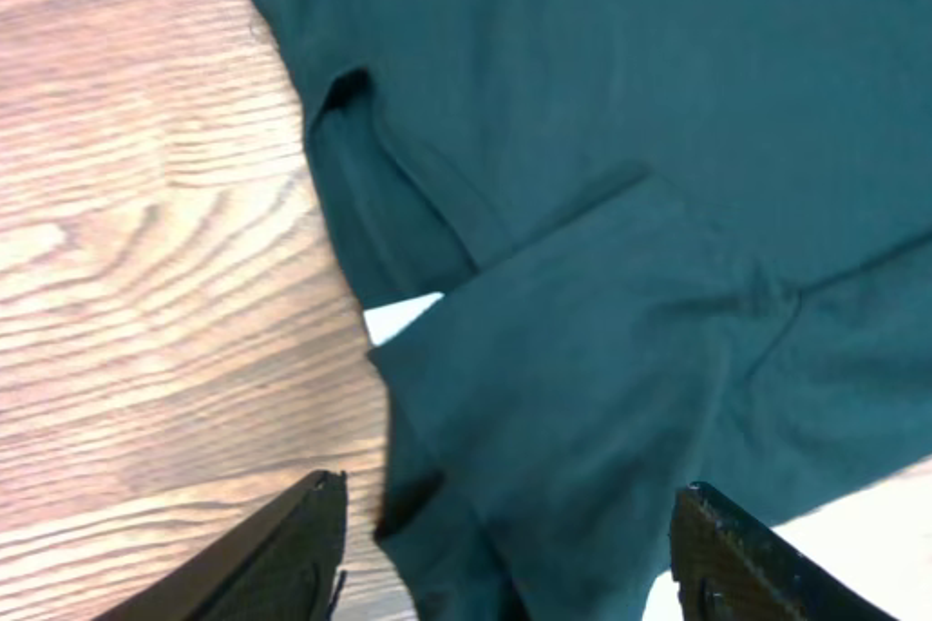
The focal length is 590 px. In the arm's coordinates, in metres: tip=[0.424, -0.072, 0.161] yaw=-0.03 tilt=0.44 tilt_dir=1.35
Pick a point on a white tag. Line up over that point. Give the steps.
White tag: at (389, 319)
Going straight down, the gripper lands at: (479, 365)
Offset right in the image ≈ -0.038 m
Offset up in the image ≈ 0.019 m
Image right, in the arm's axes = (cos(yaw), sin(yaw)) = (cos(-0.03), sin(-0.03)) = (1.000, -0.030)
Image up, in the arm's axes = (-sin(yaw), cos(yaw)) = (0.030, 1.000)
Move = offset right * image right + offset up * image up = -0.038 * (1.000, -0.030) + 0.019 * (0.030, 1.000) = (-0.037, 0.020) m
Target = tip + move = (0.424, -0.072) + (-0.037, 0.020) = (0.387, -0.052) m
Distance to move = sqrt((-0.037)^2 + 0.020^2) = 0.042 m
Lined up already (within 0.02 m)? 0.042 >= 0.02, so no
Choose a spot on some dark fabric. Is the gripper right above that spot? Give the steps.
Dark fabric: at (722, 176)
Going straight down, the gripper lands at: (479, 365)
Offset right in the image ≈ 0.110 m
Offset up in the image ≈ 0.084 m
Image right, in the arm's axes = (cos(yaw), sin(yaw)) = (cos(-0.03), sin(-0.03)) = (1.000, -0.030)
Image up, in the arm's axes = (-sin(yaw), cos(yaw)) = (0.030, 1.000)
Move = offset right * image right + offset up * image up = 0.110 * (1.000, -0.030) + 0.084 * (0.030, 1.000) = (0.113, 0.081) m
Target = tip + move = (0.424, -0.072) + (0.113, 0.081) = (0.537, 0.009) m
Distance to move = sqrt(0.113^2 + 0.081^2) = 0.139 m
Lined up (within 0.02 m)? 0.139 >= 0.02, so no
